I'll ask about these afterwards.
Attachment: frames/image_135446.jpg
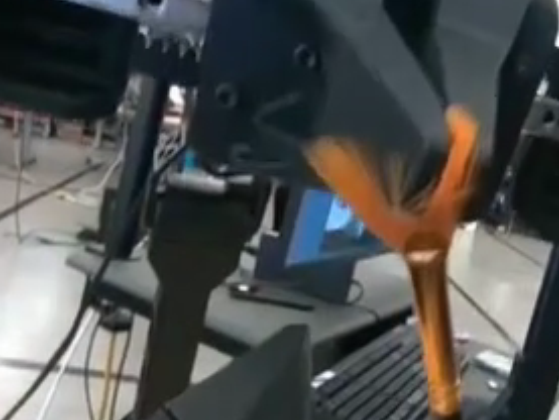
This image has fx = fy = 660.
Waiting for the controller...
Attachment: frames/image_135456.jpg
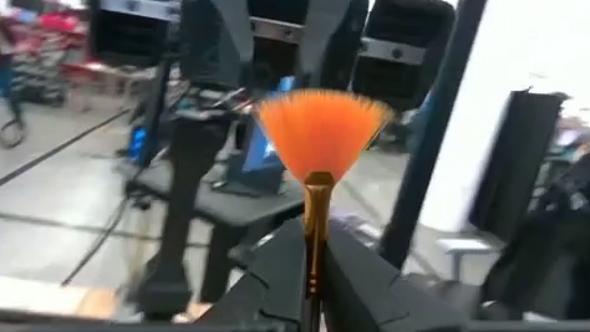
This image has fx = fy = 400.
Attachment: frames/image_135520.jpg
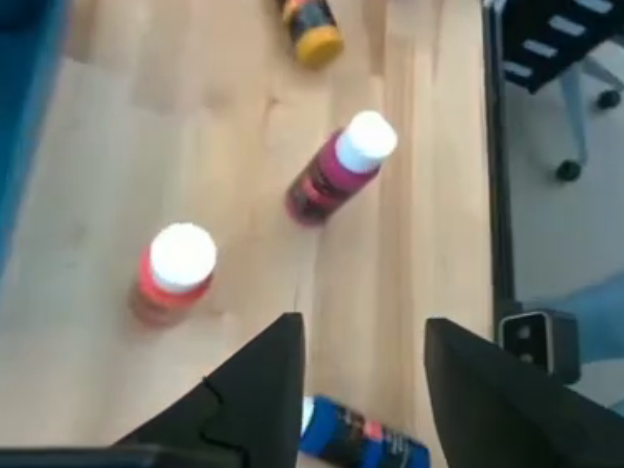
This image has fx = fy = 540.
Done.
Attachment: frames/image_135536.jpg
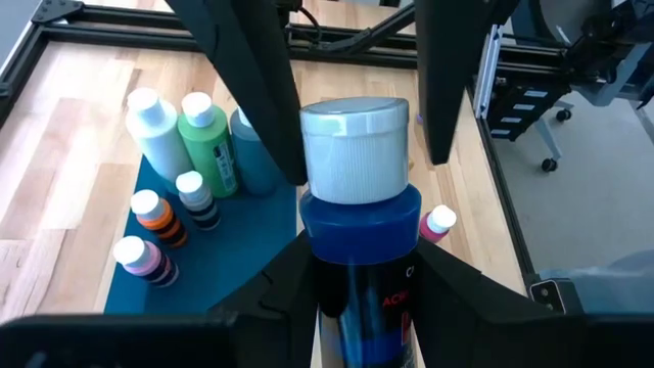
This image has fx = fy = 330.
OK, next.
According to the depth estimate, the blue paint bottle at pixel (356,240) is 8.5 centimeters from the camera.
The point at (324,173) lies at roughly 8.6 centimeters from the camera.
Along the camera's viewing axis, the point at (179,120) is 35.2 centimeters out.
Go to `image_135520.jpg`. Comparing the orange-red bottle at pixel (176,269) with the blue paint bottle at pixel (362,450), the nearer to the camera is the orange-red bottle.
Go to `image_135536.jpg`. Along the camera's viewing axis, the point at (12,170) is 43.7 centimeters out.
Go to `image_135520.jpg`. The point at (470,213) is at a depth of 33.4 centimeters.
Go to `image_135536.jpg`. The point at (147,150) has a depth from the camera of 36.1 centimeters.
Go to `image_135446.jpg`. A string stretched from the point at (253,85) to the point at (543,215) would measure 9.6 centimeters.
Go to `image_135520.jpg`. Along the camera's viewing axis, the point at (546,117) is 128.8 centimeters out.
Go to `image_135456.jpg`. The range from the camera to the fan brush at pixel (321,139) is 9.4 centimeters.
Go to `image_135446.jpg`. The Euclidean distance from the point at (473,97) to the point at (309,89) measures 3.7 centimeters.
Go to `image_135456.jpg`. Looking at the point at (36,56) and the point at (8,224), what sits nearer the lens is the point at (8,224).
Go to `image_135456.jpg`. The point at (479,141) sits 348.2 centimeters from the camera.
